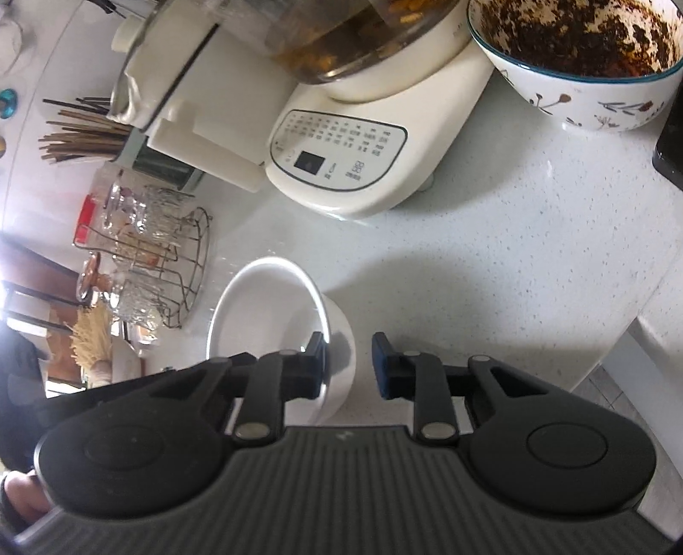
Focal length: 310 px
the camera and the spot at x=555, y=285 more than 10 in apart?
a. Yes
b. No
b. No
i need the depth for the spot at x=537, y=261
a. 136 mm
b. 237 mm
a. 136 mm
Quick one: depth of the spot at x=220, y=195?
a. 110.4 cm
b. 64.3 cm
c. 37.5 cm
c. 37.5 cm
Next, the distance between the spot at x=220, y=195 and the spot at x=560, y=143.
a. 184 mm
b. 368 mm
b. 368 mm
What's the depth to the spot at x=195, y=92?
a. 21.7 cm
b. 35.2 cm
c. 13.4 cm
a. 21.7 cm
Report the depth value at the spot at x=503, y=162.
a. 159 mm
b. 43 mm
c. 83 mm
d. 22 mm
a. 159 mm
